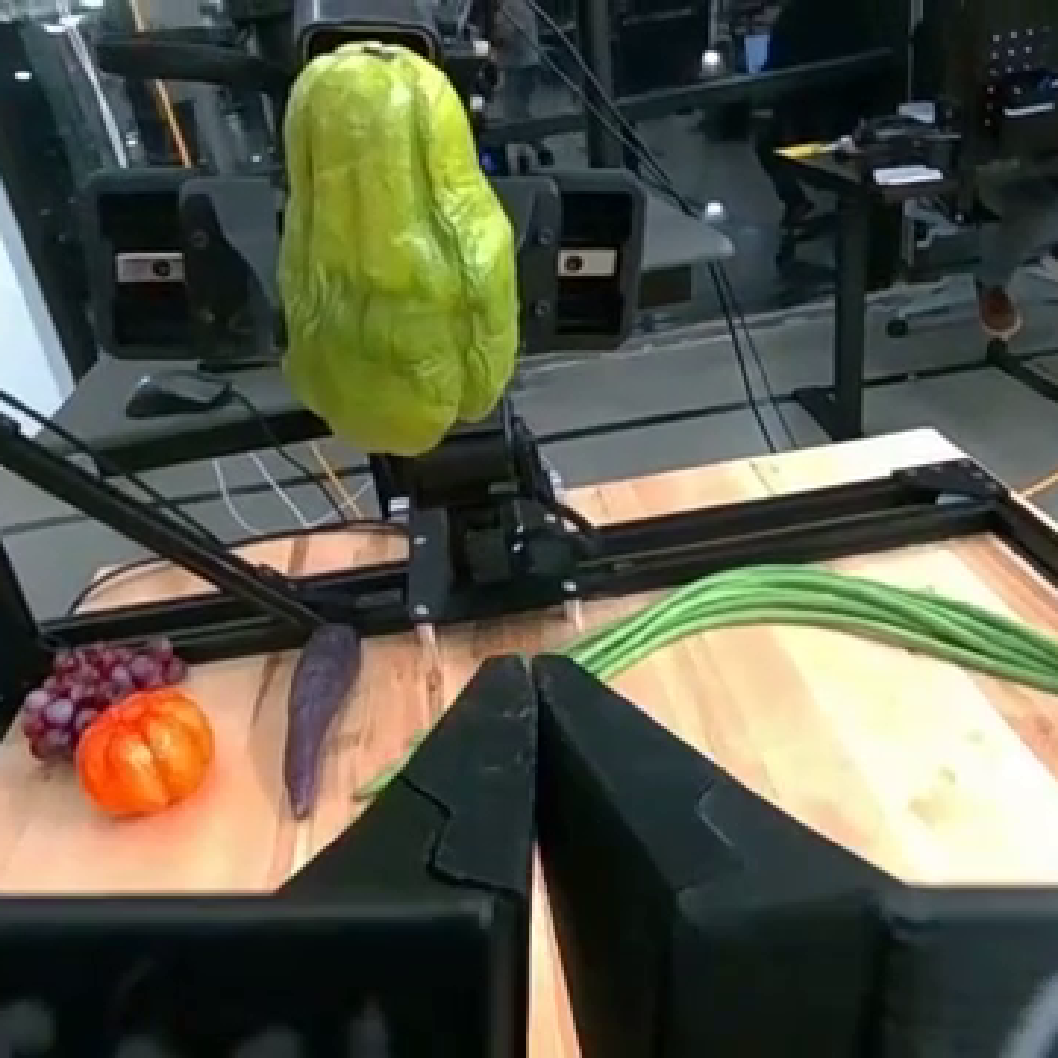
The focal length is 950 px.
the pumpkin @ column 148, row 745–the eggplant @ column 324, row 677 distance ... 0.13 metres.
